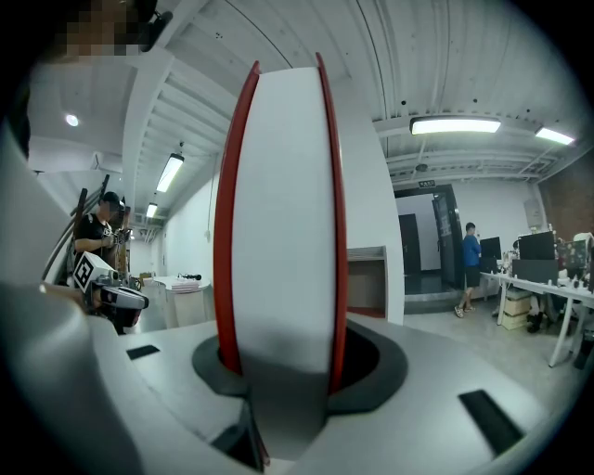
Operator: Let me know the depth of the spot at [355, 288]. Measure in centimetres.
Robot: 71.9 centimetres
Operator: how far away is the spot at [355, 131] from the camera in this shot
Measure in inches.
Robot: 31.1 inches
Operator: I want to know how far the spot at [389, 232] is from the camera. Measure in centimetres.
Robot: 66.5 centimetres
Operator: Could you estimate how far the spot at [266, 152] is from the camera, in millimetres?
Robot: 66 millimetres
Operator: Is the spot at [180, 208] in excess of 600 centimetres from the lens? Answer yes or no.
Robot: No
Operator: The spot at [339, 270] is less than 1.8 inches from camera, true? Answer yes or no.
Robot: No
